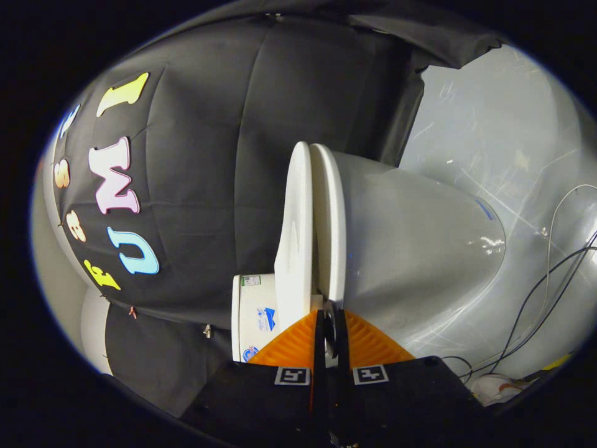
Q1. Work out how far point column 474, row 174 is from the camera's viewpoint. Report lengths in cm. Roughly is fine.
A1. Roughly 30cm from the viewpoint.

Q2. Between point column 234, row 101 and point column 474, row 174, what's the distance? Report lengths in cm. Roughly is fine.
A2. The distance is about 70cm.

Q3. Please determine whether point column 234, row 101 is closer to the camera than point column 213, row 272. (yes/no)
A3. yes

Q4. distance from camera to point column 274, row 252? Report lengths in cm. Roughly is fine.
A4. Somewhere near 90cm.

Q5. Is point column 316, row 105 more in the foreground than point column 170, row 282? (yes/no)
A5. yes

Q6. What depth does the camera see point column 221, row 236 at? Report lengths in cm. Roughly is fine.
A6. It's 81cm away.

